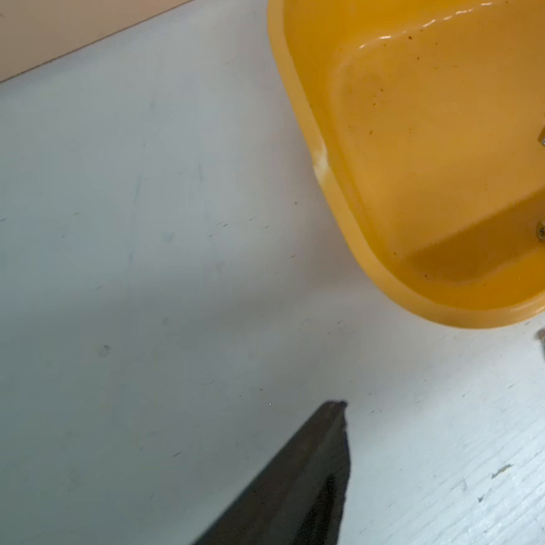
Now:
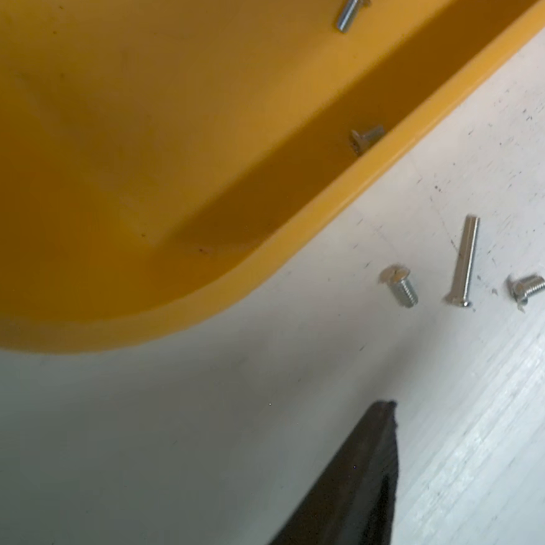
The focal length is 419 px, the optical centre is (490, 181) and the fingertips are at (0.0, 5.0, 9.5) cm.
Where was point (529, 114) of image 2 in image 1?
out of view
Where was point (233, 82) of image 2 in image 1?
[470, 164]
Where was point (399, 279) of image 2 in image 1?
out of view
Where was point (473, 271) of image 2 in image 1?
out of view
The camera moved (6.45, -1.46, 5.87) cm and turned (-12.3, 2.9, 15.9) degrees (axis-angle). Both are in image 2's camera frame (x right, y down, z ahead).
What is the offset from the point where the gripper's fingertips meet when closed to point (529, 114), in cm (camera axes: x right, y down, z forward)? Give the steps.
In image 1: out of view, so can't triangulate
Estimated depth ≈ 17.7 cm
Right of the camera = (x - centre x) * depth / focal length = (529 - 490) * 17.7 / 419 = 1.6 cm
Down from the camera = (y - centre y) * depth / focal length = (114 - 181) * 17.7 / 419 = -2.8 cm
From the fingertips = (right, down, depth) - fingertips = (1.6, -2.8, 17.7) - (0.0, 5.0, 9.5) = (1.6, -7.8, 8.2) cm
Would the fingertips close on that exact spot? no
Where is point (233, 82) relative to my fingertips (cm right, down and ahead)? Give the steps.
In image 1: (470, 164)
Lens distortion: small
Without the rotation = (470, 164) rotated by (12.3, -2.9, -15.9) degrees = (431, 82)
Disparity in x = 431 - 233 = 198 px
Pixels from centre = 431 - 490 = -59 px
Depth = (focal length * move right - pixels from centre * move ahead) / disparity = (419 * 6.45 - (-59) * 5.87) / 198 = (2702.55 - (-346.33)) / 198 = 3048.88 / 198 = 15.4 cm
Right of the camera ≈ -9.5 cm
Down from the camera ≈ -3.4 cm
From the fingertips = (right, down, depth) - fingertips = (-9.5, -3.4, 15.4) - (0.0, 5.0, 9.5) = (-9.5, -8.4, 5.9) cm
Would the fingertips close on that exact spot? no
